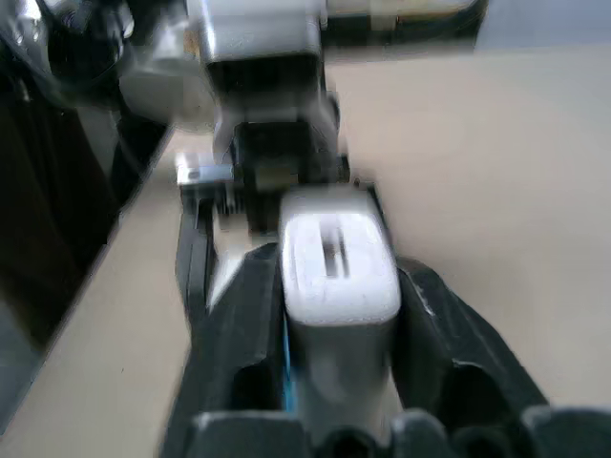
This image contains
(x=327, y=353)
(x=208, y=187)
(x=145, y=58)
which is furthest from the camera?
(x=145, y=58)

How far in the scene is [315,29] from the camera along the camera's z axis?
0.354ft

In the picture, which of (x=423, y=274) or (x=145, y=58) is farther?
(x=145, y=58)

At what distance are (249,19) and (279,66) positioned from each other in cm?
1.6

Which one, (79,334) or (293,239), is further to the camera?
(79,334)

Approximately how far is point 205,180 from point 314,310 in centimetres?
9.4

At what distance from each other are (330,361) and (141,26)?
0.23 m

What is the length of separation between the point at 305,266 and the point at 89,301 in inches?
6.26

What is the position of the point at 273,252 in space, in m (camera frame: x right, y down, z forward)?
(-0.006, 0.006, 0.088)

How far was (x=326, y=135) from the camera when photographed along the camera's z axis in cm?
18.2

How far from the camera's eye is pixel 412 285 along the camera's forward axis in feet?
0.25

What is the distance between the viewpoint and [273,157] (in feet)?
0.49

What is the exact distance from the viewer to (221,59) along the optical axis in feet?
0.36

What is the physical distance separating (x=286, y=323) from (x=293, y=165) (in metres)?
0.09

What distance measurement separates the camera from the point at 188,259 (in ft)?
0.46

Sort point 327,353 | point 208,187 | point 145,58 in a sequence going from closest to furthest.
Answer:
point 327,353, point 208,187, point 145,58

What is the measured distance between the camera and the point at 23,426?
5.48 inches

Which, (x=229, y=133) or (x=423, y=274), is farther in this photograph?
(x=229, y=133)

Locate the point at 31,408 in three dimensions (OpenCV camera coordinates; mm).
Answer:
(-104, 70, 145)

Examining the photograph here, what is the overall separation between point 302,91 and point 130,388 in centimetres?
13.4

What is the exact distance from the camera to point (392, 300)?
0.07 metres

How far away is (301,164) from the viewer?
0.15 metres

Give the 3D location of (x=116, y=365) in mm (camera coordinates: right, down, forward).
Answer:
(-77, 57, 156)
